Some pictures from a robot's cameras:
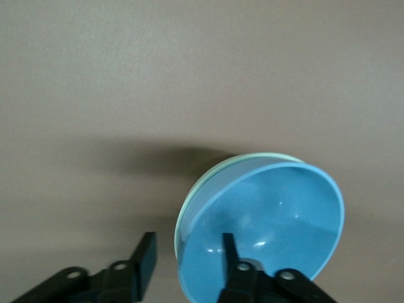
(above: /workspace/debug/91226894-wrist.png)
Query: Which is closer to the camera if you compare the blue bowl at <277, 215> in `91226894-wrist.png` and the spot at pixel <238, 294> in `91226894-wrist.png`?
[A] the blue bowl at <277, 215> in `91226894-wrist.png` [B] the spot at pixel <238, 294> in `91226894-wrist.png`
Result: B
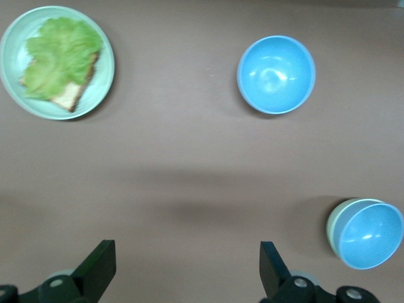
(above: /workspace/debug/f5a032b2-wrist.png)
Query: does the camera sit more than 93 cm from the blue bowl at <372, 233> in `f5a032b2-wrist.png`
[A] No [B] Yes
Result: A
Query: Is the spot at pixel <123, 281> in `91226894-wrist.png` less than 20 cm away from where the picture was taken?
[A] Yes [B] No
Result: A
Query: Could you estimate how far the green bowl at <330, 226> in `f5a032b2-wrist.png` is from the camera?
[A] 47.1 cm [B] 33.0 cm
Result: A
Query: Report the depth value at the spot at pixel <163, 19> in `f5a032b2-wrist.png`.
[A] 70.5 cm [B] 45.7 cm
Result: B
